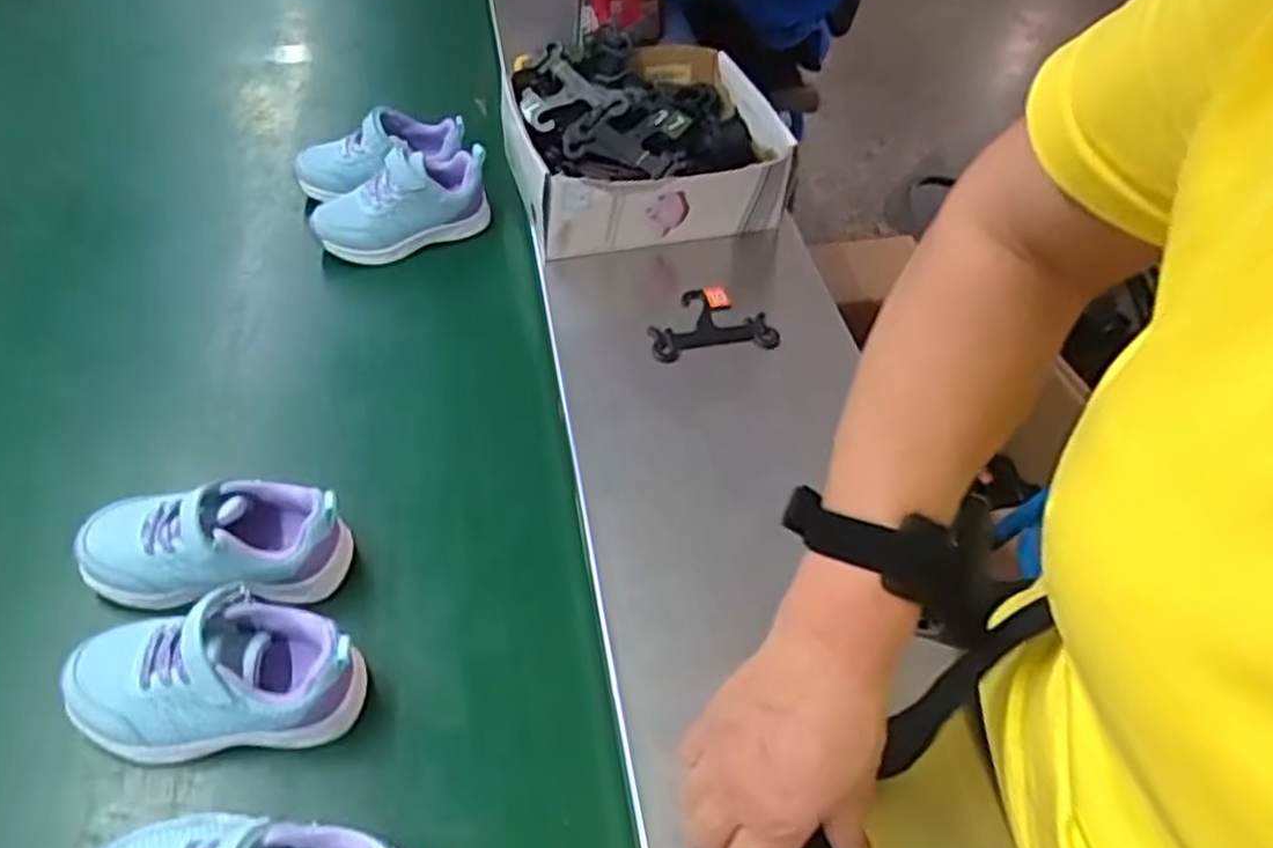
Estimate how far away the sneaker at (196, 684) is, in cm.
46.7
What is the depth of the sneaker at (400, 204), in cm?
76.3
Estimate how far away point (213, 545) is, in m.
0.495
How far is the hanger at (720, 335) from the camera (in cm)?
67.9
